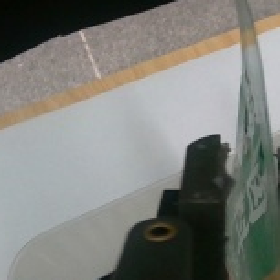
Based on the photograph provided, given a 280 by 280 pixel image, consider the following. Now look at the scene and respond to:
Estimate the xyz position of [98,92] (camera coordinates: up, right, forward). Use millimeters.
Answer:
(51, -43, 447)

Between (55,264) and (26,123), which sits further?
(26,123)

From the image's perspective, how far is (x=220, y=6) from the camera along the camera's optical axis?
4.838ft

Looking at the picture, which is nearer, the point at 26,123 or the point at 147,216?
the point at 147,216

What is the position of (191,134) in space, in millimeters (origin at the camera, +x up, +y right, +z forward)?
(5, 50, 380)

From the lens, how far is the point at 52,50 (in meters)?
1.519

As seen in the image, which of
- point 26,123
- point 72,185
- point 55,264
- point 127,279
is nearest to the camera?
point 127,279

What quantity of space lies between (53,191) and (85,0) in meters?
0.960

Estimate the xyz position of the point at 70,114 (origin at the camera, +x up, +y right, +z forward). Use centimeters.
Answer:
(2.6, -6.8, 42.7)

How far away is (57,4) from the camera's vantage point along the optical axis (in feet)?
3.956

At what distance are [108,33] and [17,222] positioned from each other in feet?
4.043

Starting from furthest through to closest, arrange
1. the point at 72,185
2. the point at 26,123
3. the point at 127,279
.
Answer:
the point at 26,123 > the point at 72,185 > the point at 127,279

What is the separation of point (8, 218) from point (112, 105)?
0.144 meters

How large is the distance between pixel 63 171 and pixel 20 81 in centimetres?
115.1

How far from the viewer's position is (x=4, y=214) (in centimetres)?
37.5

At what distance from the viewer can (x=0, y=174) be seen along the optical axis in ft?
1.317

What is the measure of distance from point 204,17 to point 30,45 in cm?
60.8

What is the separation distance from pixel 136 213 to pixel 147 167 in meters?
0.114

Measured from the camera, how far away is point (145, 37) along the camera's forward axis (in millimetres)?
1463

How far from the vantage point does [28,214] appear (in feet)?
1.211

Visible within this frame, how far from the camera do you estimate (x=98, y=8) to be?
1.251 meters

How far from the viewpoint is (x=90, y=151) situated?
39.5 centimetres
